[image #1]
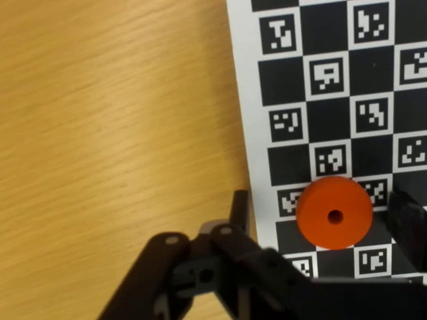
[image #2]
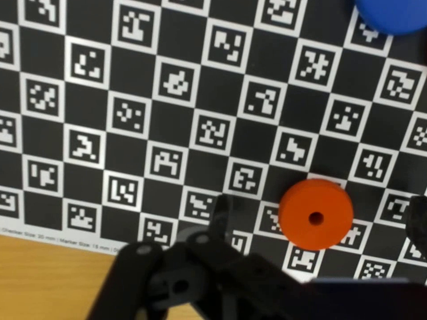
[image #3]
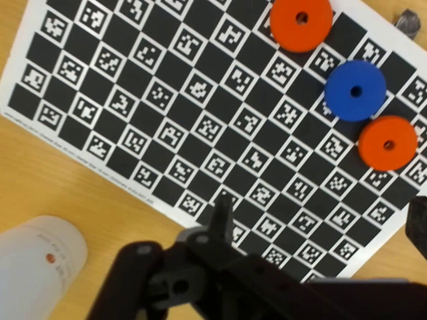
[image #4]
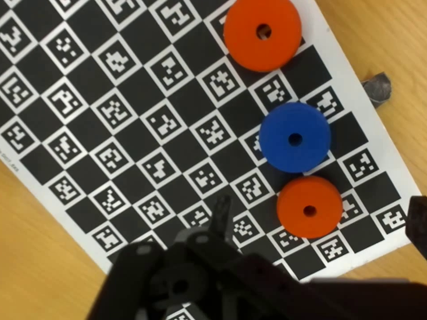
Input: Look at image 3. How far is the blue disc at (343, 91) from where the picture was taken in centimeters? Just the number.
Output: 20.4
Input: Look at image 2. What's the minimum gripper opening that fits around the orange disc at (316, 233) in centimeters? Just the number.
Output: 3.6
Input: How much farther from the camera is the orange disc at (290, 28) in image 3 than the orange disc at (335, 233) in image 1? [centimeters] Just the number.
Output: 3.5
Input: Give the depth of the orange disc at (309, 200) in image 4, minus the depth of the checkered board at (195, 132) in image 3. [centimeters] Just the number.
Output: -5.2
